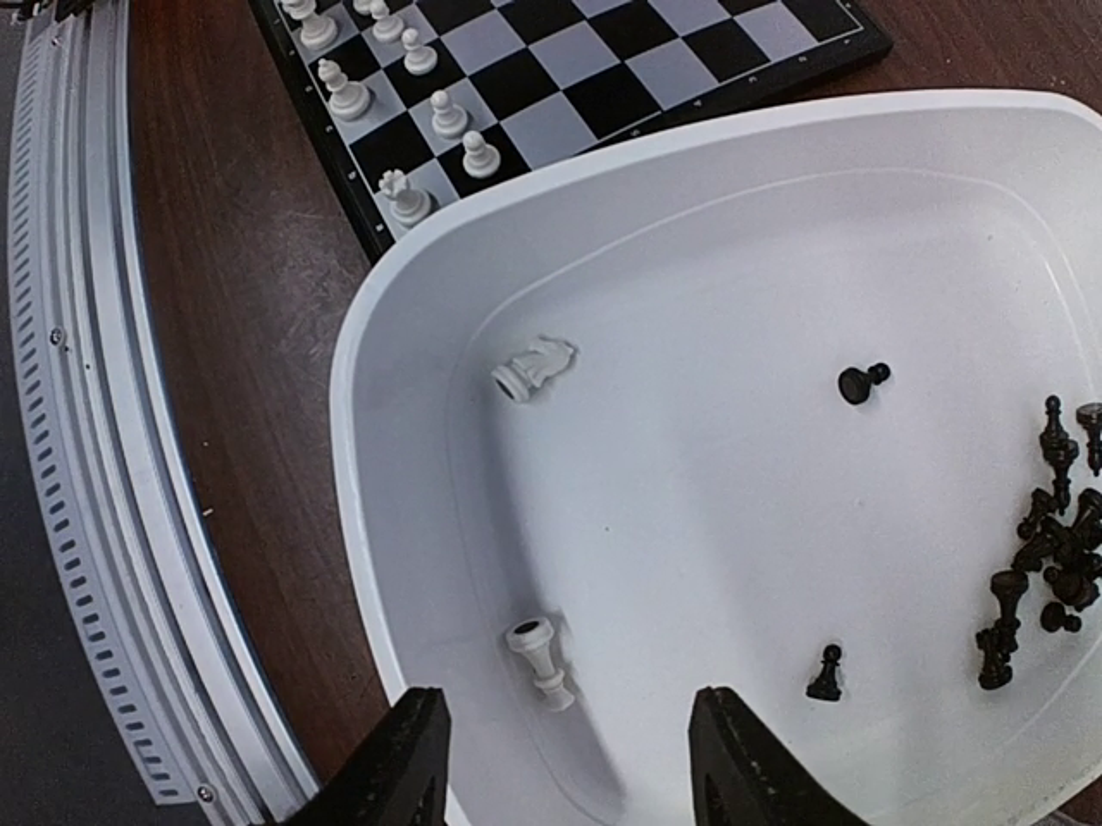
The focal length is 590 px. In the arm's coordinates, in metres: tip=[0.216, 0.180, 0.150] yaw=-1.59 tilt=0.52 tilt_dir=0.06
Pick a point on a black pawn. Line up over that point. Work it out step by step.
Black pawn: at (854, 382)
Spot straight below the gripper: (583, 581)
Offset right in the image ≈ 0.113 m
Offset up in the image ≈ 0.076 m
Image right, in the arm's axes = (cos(yaw), sin(yaw)) = (cos(-1.59), sin(-1.59)) = (-0.019, -1.000)
Image up, in the arm's axes = (-sin(yaw), cos(yaw)) = (1.000, -0.019)
Move = offset right × image right + offset up × image up = 0.113 × (-0.019, -1.000) + 0.076 × (1.000, -0.019) = (0.074, -0.114) m
Goal = tip + move = (0.216, 0.180) + (0.074, -0.114) = (0.290, 0.066) m
Distance to move = √(0.074² + (-0.114)²) = 0.136 m
Lined up before the move (within 0.02 m)? 0.136 ≥ 0.02, so no
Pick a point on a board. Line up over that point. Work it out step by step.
Board: at (557, 78)
Spot straight below the gripper: (583, 581)
Offset right in the image ≈ -0.006 m
Offset up in the image ≈ 0.216 m
Image right, in the arm's axes = (cos(yaw), sin(yaw)) = (cos(-1.59), sin(-1.59)) = (-0.019, -1.000)
Image up, in the arm's axes = (-sin(yaw), cos(yaw)) = (1.000, -0.019)
Move = offset right × image right + offset up × image up = -0.006 × (-0.019, -1.000) + 0.216 × (1.000, -0.019) = (0.216, 0.002) m
Goal = tip + move = (0.216, 0.180) + (0.216, 0.002) = (0.432, 0.182) m
Distance to move = √(0.216² + 0.002²) = 0.216 m
Lined up before the move (within 0.02 m)? 0.216 ≥ 0.02, so no
